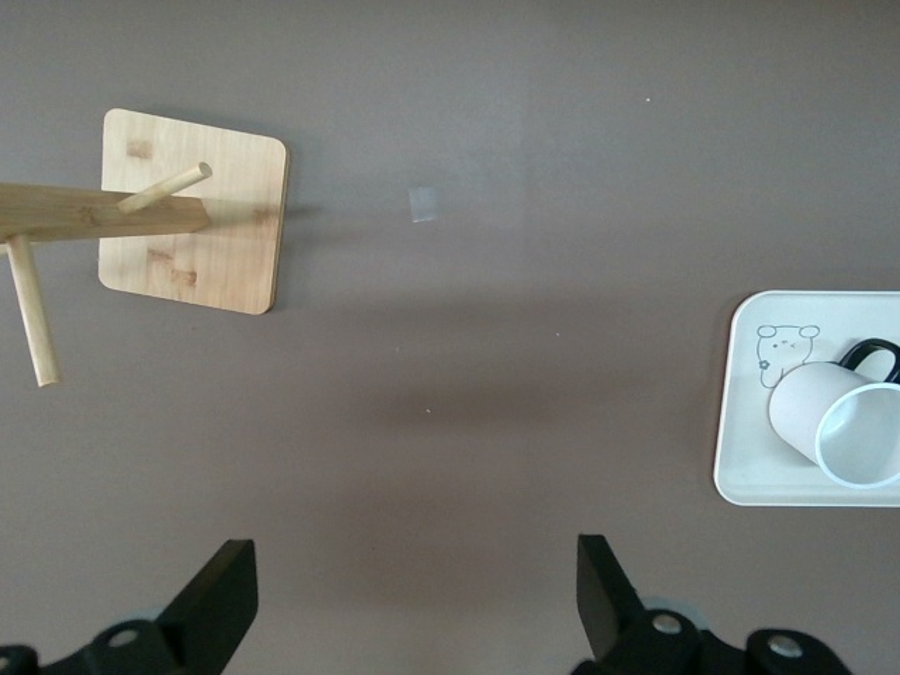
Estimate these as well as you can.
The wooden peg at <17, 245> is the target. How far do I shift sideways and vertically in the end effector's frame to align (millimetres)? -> 217 millimetres to the left, then 103 millimetres up
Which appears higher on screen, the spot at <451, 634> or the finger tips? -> the finger tips
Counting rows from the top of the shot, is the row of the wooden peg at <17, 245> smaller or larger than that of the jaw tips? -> smaller
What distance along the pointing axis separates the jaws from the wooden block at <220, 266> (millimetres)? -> ~347 millimetres
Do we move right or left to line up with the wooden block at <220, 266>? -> left
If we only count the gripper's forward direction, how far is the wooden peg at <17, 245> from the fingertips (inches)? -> ~4.9 inches
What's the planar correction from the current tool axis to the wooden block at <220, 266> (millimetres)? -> 207 millimetres to the left, then 104 millimetres up
